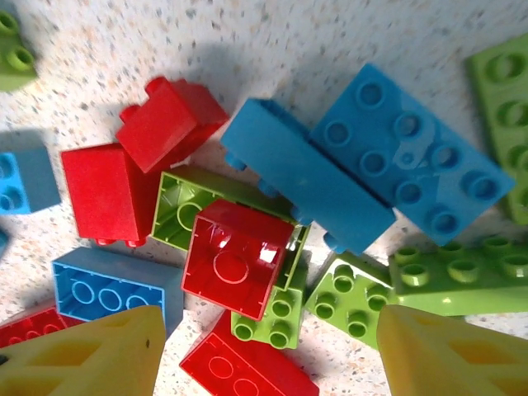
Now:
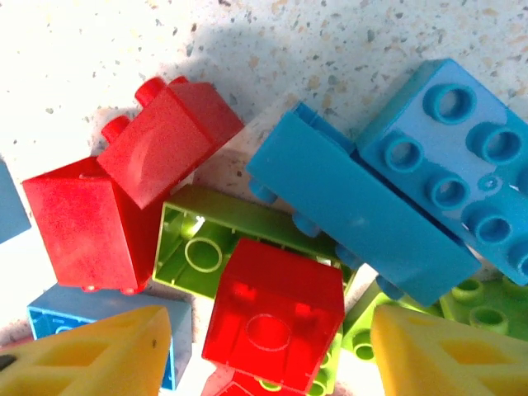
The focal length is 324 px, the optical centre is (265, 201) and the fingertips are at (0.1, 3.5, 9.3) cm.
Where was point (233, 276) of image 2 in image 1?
[206, 218]
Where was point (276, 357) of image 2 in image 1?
[238, 290]
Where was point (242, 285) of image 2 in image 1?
[212, 225]
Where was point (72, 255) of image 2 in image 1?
[91, 213]
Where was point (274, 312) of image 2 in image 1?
[236, 248]
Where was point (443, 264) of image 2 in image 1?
[367, 217]
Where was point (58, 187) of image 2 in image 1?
[85, 157]
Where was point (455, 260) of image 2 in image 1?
[375, 213]
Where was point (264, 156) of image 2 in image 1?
[232, 131]
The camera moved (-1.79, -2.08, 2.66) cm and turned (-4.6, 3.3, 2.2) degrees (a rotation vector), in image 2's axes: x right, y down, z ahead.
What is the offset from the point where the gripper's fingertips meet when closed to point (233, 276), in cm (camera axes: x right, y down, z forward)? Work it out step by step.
Match in image 1: (206, 218)
Lens distortion: small
Corrected for the turn = (206, 218) rotated by (4.6, -3.3, -2.2) degrees = (187, 195)
Disparity in y = 195 - 276 = -81 px
Pixels from centre = 195 - 201 = -6 px
Depth = (focal length * move down - pixels from centre * move ahead) / disparity = (324 * (-2.08) - (-6) * 2.66) / (-81) = (-673.92 - (-15.96)) / (-81) = -657.96 / (-81) = 8.1 cm
Right of the camera = (x - centre x) * depth / focal length = (233 - 265) * 8.1 / 324 = -0.8 cm
Down from the camera = (y - centre y) * depth / focal length = (276 - 201) * 8.1 / 324 = 1.9 cm
From the fingertips = (right, down, depth) - fingertips = (-0.8, 1.9, 8.1) - (0.1, 3.5, 9.3) = (-0.9, -1.6, -1.2) cm
Between the fingers? no
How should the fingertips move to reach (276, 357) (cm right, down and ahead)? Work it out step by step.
Match in image 1: (238, 290)
Lens distortion: small
Corrected for the turn = (238, 290) rotated by (4.6, -3.3, -2.2) degrees = (223, 264)
Disparity in y = 264 - 357 = -93 px
Pixels from centre = 264 - 201 = 63 px
Depth = (focal length * move down - pixels from centre * move ahead) / disparity = (324 * (-2.08) - 63 * 2.66) / (-93) = (-673.92 - 167.58) / (-93) = -841.5 / (-93) = 9.0 cm
Right of the camera = (x - centre x) * depth / focal length = (276 - 265) * 9.0 / 324 = 0.3 cm
Down from the camera = (y - centre y) * depth / focal length = (357 - 201) * 9.0 / 324 = 4.3 cm
From the fingertips = (right, down, depth) - fingertips = (0.3, 4.3, 9.0) - (0.1, 3.5, 9.3) = (0.2, 0.8, -0.3) cm
Between the fingers? yes
